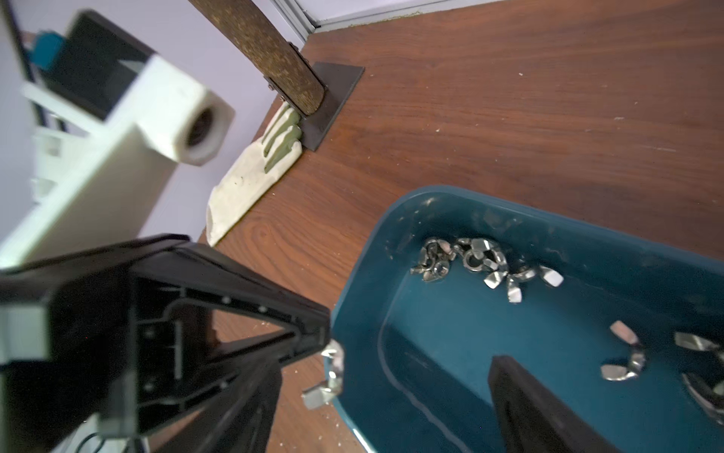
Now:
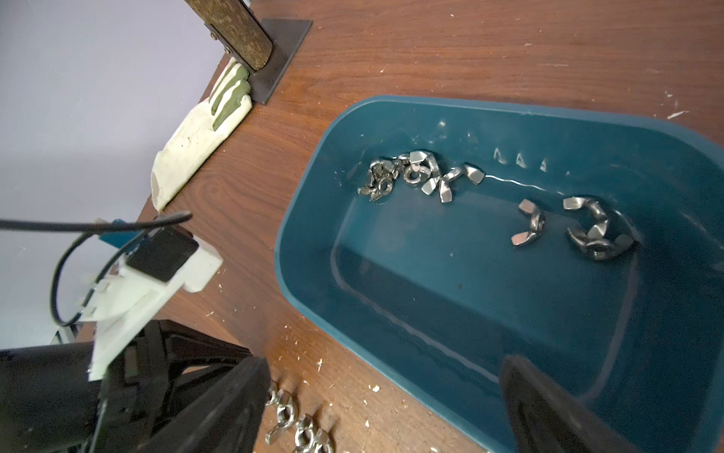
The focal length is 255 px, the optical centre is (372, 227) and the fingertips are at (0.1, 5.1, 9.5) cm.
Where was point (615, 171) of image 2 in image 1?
out of view
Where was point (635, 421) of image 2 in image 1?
out of view
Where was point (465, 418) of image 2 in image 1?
out of view
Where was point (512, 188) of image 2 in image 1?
[600, 298]
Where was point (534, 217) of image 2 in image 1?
[635, 353]
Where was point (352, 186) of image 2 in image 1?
[403, 259]
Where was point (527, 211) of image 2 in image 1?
[623, 338]
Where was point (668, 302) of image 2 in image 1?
out of view
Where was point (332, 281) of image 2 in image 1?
[379, 367]
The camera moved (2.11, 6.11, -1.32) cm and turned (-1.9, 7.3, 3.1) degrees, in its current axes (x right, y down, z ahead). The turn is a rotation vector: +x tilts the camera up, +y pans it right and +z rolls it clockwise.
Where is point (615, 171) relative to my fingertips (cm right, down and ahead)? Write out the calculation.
Same point in image 1: out of view, so can't triangulate
Estimated depth: about 14.9 cm
Right of the camera: about 14.3 cm
Down from the camera: about -3.1 cm
From the fingertips = (right, down, depth) - fingertips = (14.3, -3.1, 14.9) - (0.1, 5.1, 9.5) = (14.2, -8.2, 5.4) cm
Would the fingertips close on that exact spot? no
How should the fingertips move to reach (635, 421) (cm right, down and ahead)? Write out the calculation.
Same point in image 1: out of view, so can't triangulate
Estimated depth: about 12.0 cm
Right of the camera: about 12.4 cm
Down from the camera: about 8.6 cm
From the fingertips = (right, down, depth) - fingertips = (12.4, 8.6, 12.0) - (0.1, 5.1, 9.5) = (12.3, 3.5, 2.5) cm
Would the fingertips close on that exact spot? no
